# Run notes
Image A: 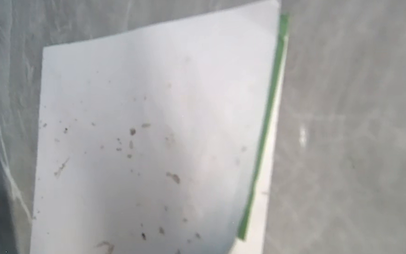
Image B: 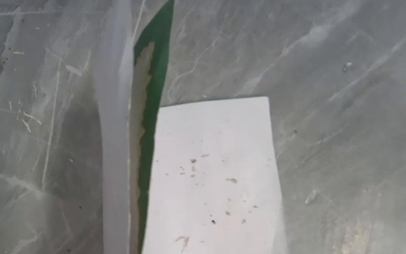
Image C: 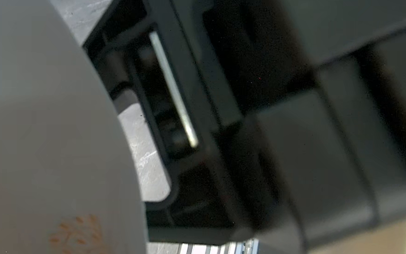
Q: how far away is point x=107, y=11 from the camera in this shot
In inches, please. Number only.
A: 3.3
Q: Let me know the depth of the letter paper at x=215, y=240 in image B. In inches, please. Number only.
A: 5.8
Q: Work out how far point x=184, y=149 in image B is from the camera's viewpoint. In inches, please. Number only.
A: 6.3
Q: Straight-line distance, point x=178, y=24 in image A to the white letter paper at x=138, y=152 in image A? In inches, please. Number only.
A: 1.5
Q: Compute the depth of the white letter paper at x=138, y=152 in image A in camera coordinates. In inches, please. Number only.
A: 3.8
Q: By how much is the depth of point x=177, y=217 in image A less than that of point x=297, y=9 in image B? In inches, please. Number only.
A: 4.0
